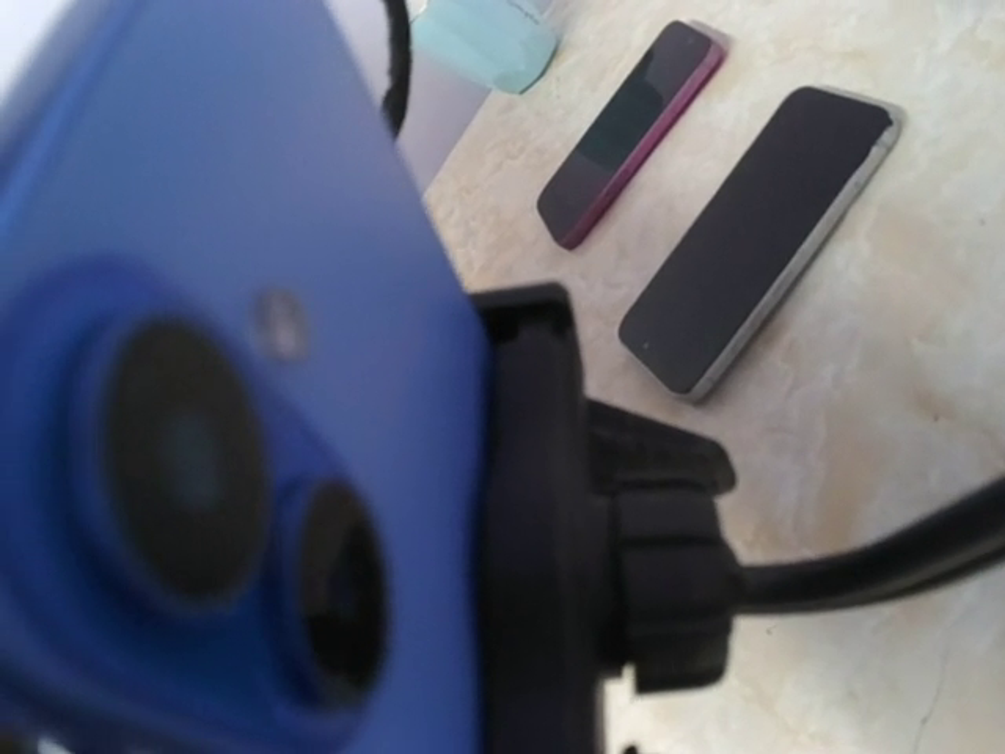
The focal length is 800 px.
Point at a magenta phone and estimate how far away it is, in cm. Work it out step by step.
Position in the image: (628, 132)
Endpoints: (549, 232), (701, 33)
Size in the image = sqrt((701 - 549)^2 + (232 - 33)^2) = 250 px
Real size ≈ 14.4 cm
Distance from the camera = focal length * real size / size in the image = 800 * 14.4 / 250 = 46.1 cm
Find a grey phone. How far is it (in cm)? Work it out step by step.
Position in the image: (762, 236)
Endpoints: (654, 375), (858, 100)
Size in the image = sqrt((858 - 654)^2 + (375 - 100)^2) = 342 px
Real size ≈ 14.4 cm
Distance from the camera = focal length * real size / size in the image = 800 * 14.4 / 342 = 33.7 cm
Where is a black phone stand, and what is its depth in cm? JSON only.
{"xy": [542, 520], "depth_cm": 9.4}
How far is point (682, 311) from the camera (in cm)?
34.3
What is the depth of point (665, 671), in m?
0.094
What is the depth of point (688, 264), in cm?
35.2
